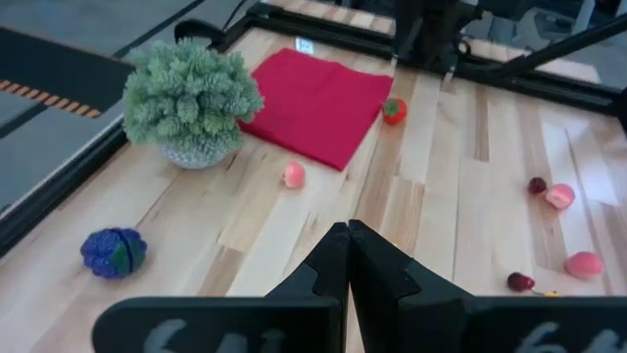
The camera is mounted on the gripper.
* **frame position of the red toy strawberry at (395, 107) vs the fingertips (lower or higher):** Higher
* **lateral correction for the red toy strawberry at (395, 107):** Right
